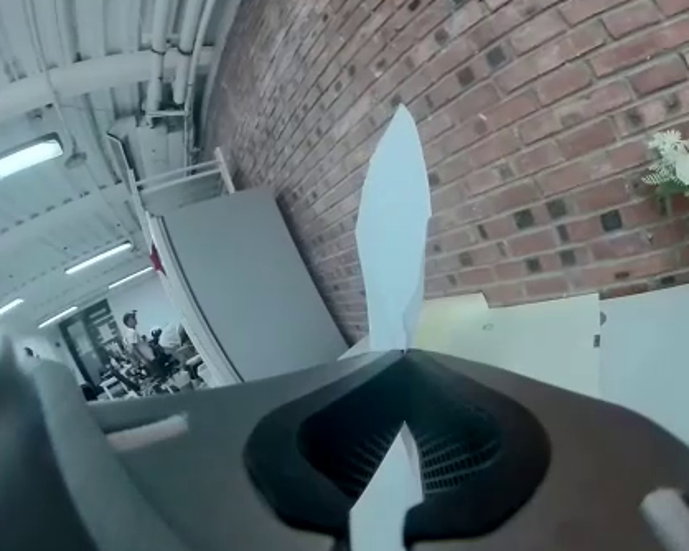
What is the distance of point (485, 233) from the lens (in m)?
0.546

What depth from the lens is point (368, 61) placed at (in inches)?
21.99

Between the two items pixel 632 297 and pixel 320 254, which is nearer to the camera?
pixel 632 297

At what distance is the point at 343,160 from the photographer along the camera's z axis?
81.7 centimetres

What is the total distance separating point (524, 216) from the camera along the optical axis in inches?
17.73

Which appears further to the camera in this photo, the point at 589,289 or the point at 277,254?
the point at 277,254

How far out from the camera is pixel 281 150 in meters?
1.106

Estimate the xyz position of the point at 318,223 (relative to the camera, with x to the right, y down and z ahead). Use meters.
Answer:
(-0.118, -0.229, 1.118)

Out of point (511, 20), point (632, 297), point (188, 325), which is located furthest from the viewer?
point (188, 325)

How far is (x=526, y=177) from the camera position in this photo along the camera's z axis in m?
0.408

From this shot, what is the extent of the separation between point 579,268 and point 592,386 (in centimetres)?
28.4

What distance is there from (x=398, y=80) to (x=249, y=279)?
943 millimetres

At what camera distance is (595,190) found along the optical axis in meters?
0.307

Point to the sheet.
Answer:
(393, 226)

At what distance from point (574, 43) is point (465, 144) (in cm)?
32.0

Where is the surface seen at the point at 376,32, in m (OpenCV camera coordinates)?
(0.046, -0.657, 0.492)

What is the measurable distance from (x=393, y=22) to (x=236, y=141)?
1.347 metres

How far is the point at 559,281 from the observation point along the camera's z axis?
449mm
